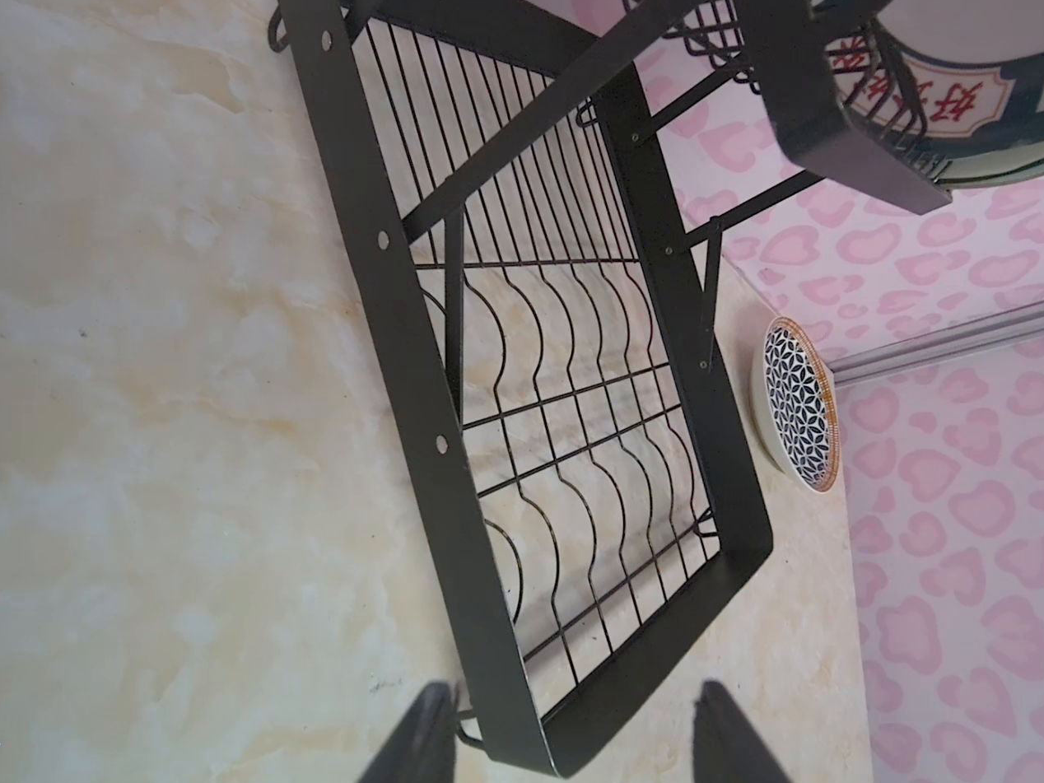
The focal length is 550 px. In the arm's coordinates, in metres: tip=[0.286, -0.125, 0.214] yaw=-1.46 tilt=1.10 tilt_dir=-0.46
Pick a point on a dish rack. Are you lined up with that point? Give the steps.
Dish rack: at (538, 300)
Spot straight below the gripper: (210, 665)
Error right in the image ≈ 0.158 m
Error up in the image ≈ 0.221 m
Image right, in the arm's axes = (cos(yaw), sin(yaw)) = (cos(-1.46), sin(-1.46)) = (0.111, -0.994)
Image up, in the arm's axes = (-sin(yaw), cos(yaw)) = (0.994, 0.111)
Move = error right × image right + error up × image up = 0.158 × (0.111, -0.994) + 0.221 × (0.994, 0.111) = (0.237, -0.133) m
Goal = tip + move = (0.286, -0.125) + (0.237, -0.133) = (0.523, -0.258) m
Distance to move = √(0.237² + (-0.133)²) = 0.272 m
Lined up (within 0.02 m)? 0.272 ≥ 0.02, so no
